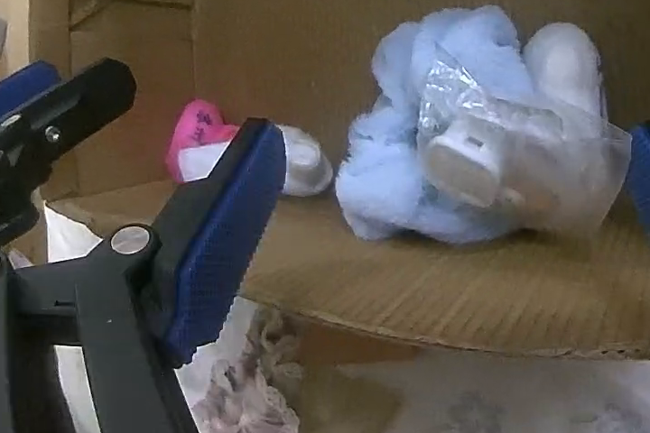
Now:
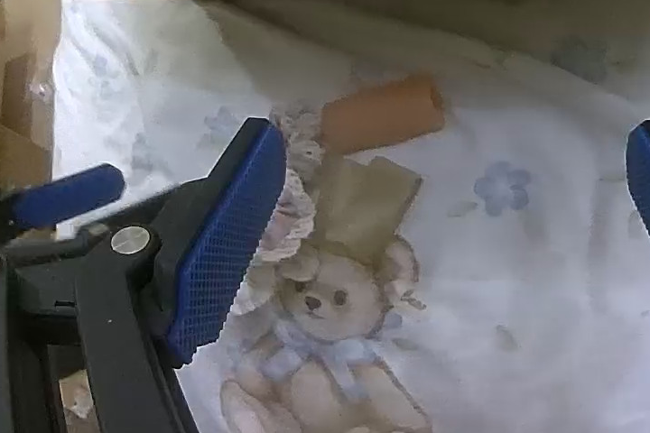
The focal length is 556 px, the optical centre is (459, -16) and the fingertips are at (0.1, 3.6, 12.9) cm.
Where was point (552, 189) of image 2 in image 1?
[522, 424]
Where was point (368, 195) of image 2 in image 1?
[351, 412]
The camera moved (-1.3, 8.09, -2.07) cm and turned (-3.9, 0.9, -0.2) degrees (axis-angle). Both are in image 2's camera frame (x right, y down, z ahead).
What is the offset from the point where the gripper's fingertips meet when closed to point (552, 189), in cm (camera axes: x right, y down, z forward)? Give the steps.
In image 1: (522, 424)
Lens distortion: too large to triangulate
Depth ≈ 19.5 cm
Right of the camera ≈ 3.5 cm
Down from the camera ≈ 7.7 cm
Offset = (right, down, depth) − fingertips = (3.5, 7.7, 19.5) − (0.1, 3.6, 12.9) = (3.4, 4.1, 6.6) cm
Between the fingers? no
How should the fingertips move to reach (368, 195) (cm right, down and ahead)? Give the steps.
In image 1: (351, 412)
Lens distortion: too large to triangulate
Depth ≈ 21.3 cm
Right of the camera ≈ -3.7 cm
Down from the camera ≈ 8.6 cm
Offset = (right, down, depth) − fingertips = (-3.7, 8.6, 21.3) − (0.1, 3.6, 12.9) = (-3.8, 5.0, 8.4) cm
Between the fingers? no
